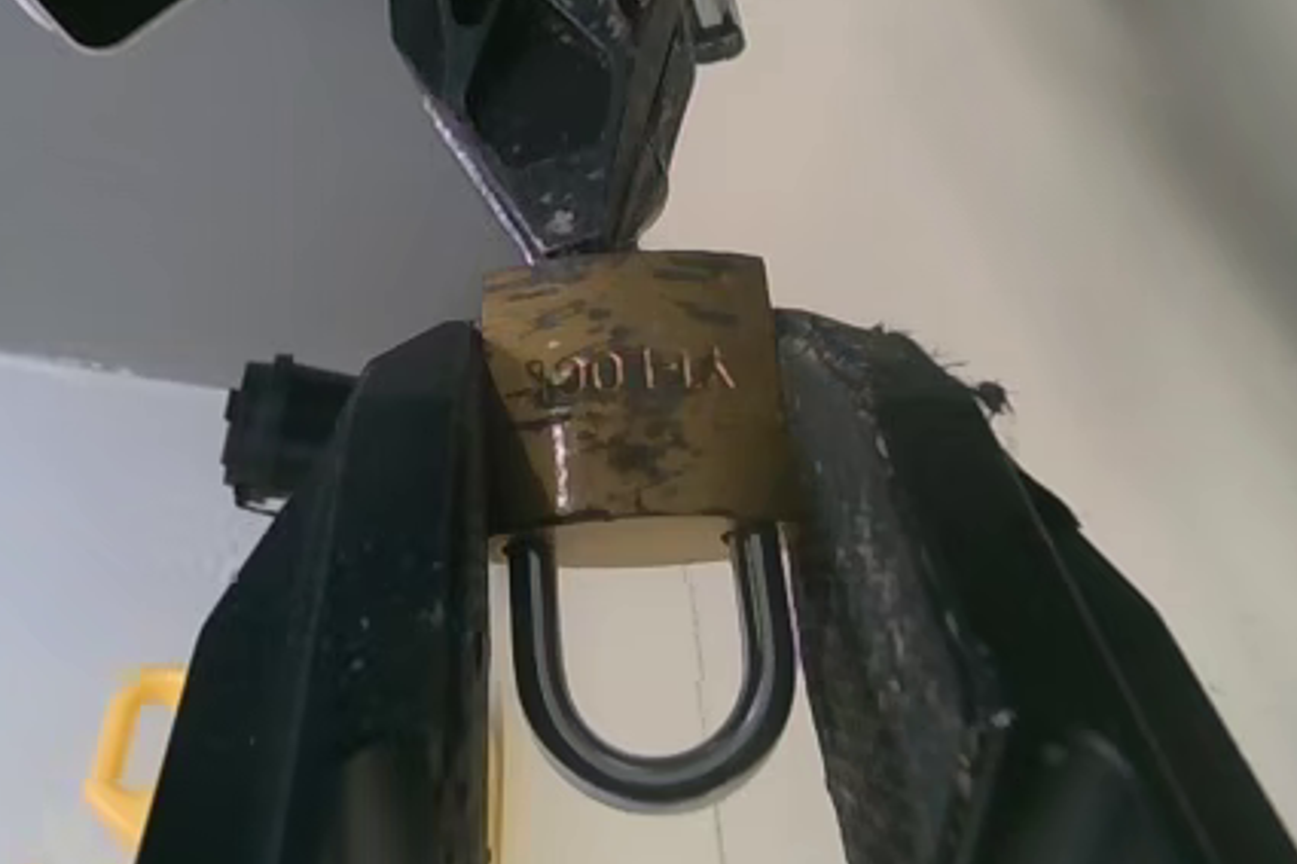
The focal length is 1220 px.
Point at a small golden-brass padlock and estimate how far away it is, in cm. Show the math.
Position in the image: (636, 377)
Edges: (508, 414), (783, 402)
Size in the image = √((783 - 508)² + (414 - 402)²) = 275 px
Actual size ≈ 2.1 cm
Distance from the camera = focal length × actual size / size in the image = 1220 × 2.1 / 275 = 9.3 cm
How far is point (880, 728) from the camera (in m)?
0.071
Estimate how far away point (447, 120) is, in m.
0.114
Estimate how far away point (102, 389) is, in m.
1.018
